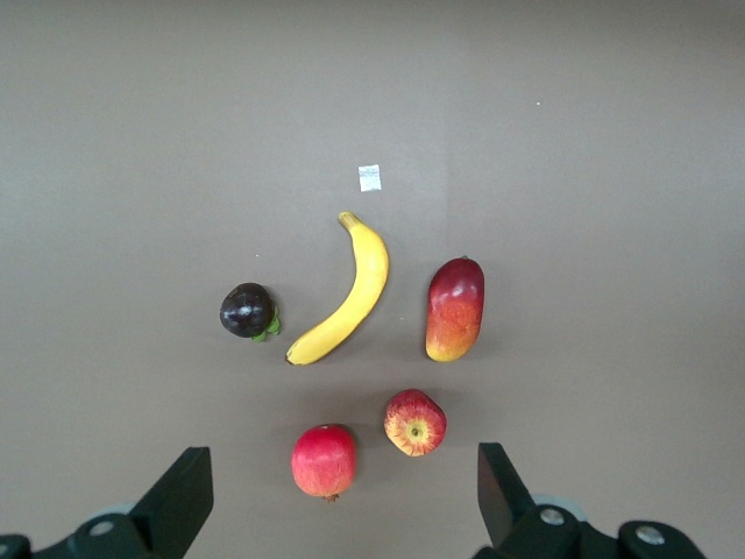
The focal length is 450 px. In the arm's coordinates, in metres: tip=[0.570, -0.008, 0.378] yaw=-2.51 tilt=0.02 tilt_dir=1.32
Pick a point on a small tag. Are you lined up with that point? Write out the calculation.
Small tag: pixel (369, 178)
Going straight down, the gripper lands at: (371, 307)
Gap right in the picture ≈ 0.000 m
Gap up in the picture ≈ 0.150 m
Picture right, in the arm's axes = (cos(yaw), sin(yaw)) = (cos(-2.51), sin(-2.51)) = (-0.807, -0.590)
Picture up, in the arm's axes = (-sin(yaw), cos(yaw)) = (0.590, -0.807)
Move = gap right * picture right + gap up * picture up = 0.000 * (-0.807, -0.590) + 0.150 * (0.590, -0.807) = (0.088, -0.121) m
Target = tip + move = (0.570, -0.008) + (0.088, -0.121) = (0.658, -0.129) m
Distance to move = sqrt(0.088^2 + (-0.121)^2) = 0.150 m
Lined up (within 0.02 m)? 0.150 >= 0.02, so no
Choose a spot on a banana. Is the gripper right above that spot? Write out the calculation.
Banana: pixel (368, 280)
Going straight down, the gripper lands at: (371, 307)
Gap right in the picture ≈ -0.003 m
Gap up in the picture ≈ 0.033 m
Picture right, in the arm's axes = (cos(yaw), sin(yaw)) = (cos(-2.51), sin(-2.51)) = (-0.807, -0.590)
Picture up, in the arm's axes = (-sin(yaw), cos(yaw)) = (0.590, -0.807)
Move = gap right * picture right + gap up * picture up = -0.003 * (-0.807, -0.590) + 0.033 * (0.590, -0.807) = (0.022, -0.025) m
Target = tip + move = (0.570, -0.008) + (0.022, -0.025) = (0.592, -0.033) m
Distance to move = sqrt(0.022^2 + (-0.025)^2) = 0.033 m
Lined up (within 0.02 m)? 0.033 >= 0.02, so no
